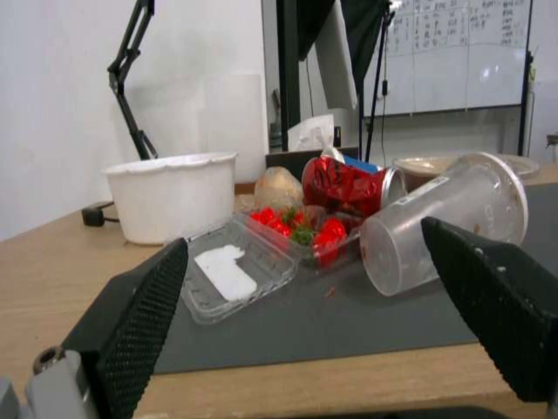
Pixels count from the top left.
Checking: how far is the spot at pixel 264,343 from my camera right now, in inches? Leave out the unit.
8.7
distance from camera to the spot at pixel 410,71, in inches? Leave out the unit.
96.9
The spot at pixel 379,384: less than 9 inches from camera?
Yes.
